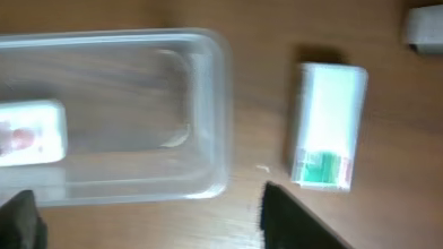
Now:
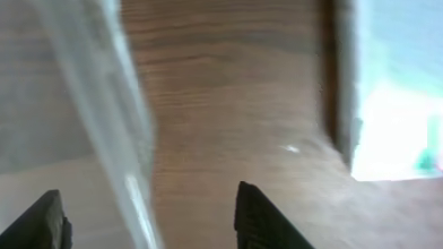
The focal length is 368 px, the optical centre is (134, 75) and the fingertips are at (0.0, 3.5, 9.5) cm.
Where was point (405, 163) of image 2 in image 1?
[324, 179]
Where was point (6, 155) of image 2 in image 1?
[91, 139]
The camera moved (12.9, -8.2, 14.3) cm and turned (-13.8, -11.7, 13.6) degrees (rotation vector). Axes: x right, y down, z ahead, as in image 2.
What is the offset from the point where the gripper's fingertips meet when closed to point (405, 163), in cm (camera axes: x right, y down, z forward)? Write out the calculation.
In image 1: (324, 179)
Lens distortion: small
With the camera's turn undone = (324, 179) rotated by (13.8, 11.7, -13.6) degrees = (437, 34)
Disparity in y = 34 - 163 = -129 px
Pixels from centre = 34 - 75 = -41 px
Depth = (focal length · move down - pixels from centre · move ahead) / disparity = (368 · (-8.2) - (-41) · 14.3) / (-129) = (-3017.6 - (-586.3)) / (-129) = -2431.3 / (-129) = 18.8 cm
Right of the camera ≈ 14.0 cm
Down from the camera ≈ 4.6 cm
From the fingertips = (right, down, depth) - fingertips = (14.0, 4.6, 18.8) - (0.0, 3.5, 9.5) = (14.0, 1.1, 9.3) cm
Would closing now pinch that exact spot? no
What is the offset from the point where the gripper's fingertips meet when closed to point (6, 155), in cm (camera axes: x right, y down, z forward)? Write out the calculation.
In image 1: (91, 139)
Lens distortion: small
With the camera's turn undone = (91, 139) rotated by (13.8, 11.7, -13.6) degrees = (172, 49)
Disparity in x = 172 - 6 = 166 px
Pixels from centre = 172 - 134 = 38 px
Depth = (focal length · move right - pixels from centre · move ahead) / disparity = (368 · 12.9 - 38 · 14.3) / 166 = (4747.2 - 543.4) / 166 = 4203.8 / 166 = 25.3 cm
Right of the camera = (x - centre x) · depth / focal length = (6 - 134) · 25.3 / 368 = -8.8 cm
Down from the camera = (y - centre y) · depth / focal length = (155 - 75) · 25.3 / 368 = 5.5 cm
From the fingertips = (right, down, depth) - fingertips = (-8.8, 5.5, 25.3) - (0.0, 3.5, 9.5) = (-8.8, 2.0, 15.8) cm
Would closing now pinch that exact spot? no
